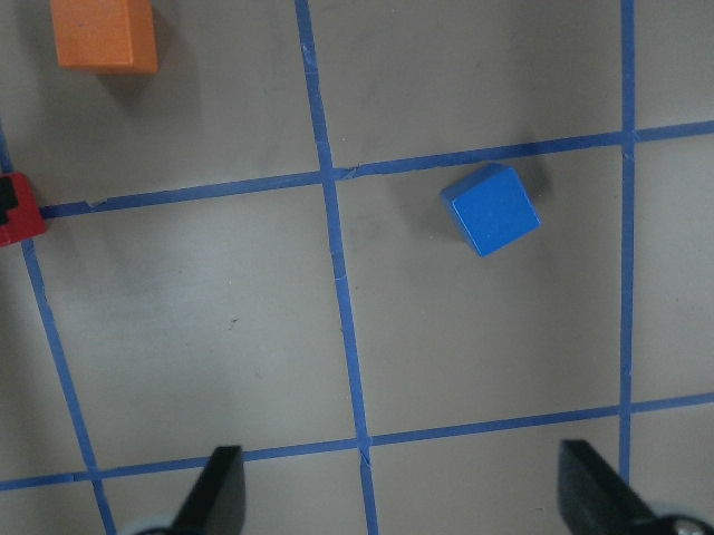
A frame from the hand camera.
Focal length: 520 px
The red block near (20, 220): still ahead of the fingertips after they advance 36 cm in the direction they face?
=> no
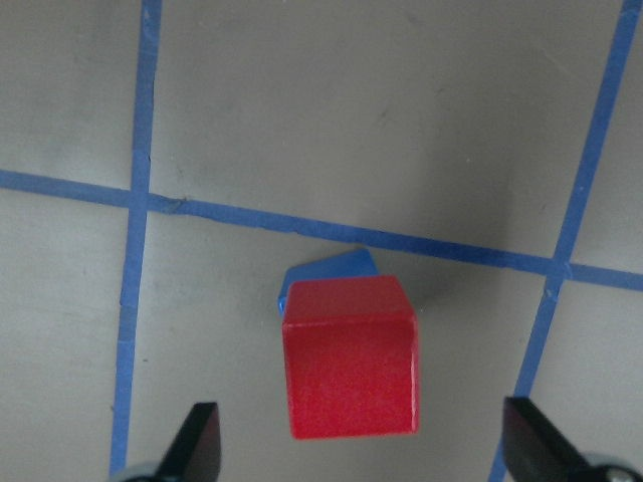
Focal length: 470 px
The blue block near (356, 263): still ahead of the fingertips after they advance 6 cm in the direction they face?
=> yes
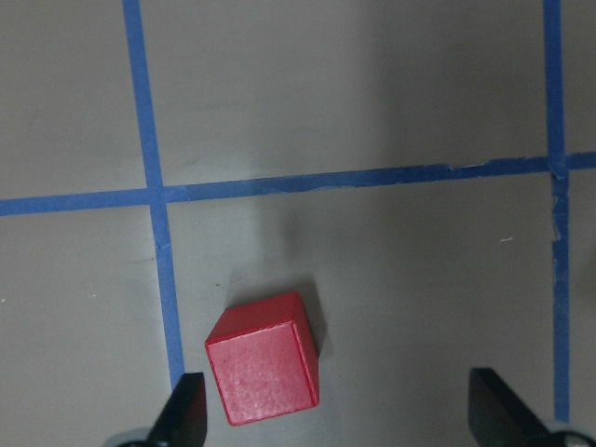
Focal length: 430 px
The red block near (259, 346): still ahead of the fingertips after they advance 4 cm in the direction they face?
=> yes
